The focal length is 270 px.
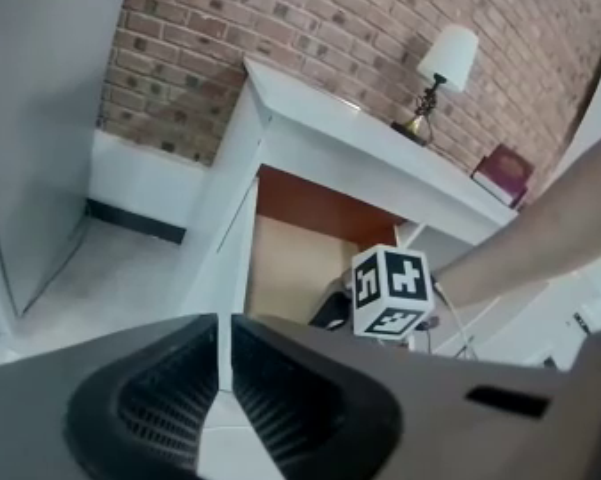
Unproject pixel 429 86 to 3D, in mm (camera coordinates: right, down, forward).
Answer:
(496, -519, 867)

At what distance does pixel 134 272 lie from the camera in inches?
31.42

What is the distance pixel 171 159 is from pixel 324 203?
60.8 centimetres

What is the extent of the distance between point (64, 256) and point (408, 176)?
3.103 ft

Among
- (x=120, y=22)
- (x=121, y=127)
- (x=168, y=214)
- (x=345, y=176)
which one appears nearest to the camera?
(x=345, y=176)

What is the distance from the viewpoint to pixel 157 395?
0.07 meters

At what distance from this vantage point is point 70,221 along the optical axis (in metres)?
0.66

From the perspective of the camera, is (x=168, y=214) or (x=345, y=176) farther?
(x=168, y=214)

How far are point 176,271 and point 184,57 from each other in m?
0.71

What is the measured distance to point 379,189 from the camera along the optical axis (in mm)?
398

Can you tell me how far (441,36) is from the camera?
671 millimetres

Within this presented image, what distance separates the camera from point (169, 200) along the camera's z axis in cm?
87.2

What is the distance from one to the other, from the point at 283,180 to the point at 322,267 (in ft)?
0.60

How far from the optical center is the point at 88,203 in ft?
2.54

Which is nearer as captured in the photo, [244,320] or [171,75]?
[244,320]

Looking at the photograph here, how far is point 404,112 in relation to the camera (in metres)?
0.92

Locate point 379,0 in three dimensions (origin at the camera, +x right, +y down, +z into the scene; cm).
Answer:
(29.5, -69.7, 63.4)
